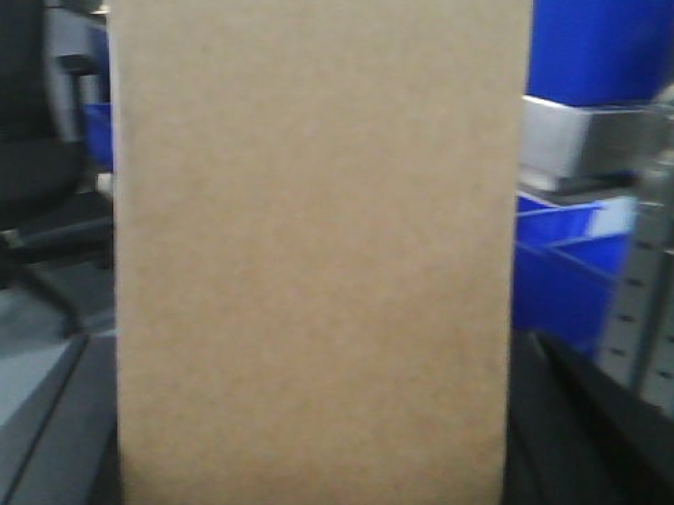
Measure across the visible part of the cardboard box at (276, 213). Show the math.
Actual size ≈ 4.5 cm
Opposite edges: (116, 213), (514, 213)
Size in the image = 514 − 116 = 398 px
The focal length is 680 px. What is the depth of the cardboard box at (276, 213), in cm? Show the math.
Distance = focal length × actual size / size in the image = 680 × 4.5 / 398 = 7.7 cm
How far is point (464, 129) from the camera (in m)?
0.077
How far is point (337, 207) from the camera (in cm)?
7.7
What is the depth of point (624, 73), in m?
0.813
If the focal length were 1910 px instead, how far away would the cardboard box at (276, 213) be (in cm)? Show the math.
Distance = focal length × actual size / size in the image = 1910 × 4.5 / 398 = 21.6 cm
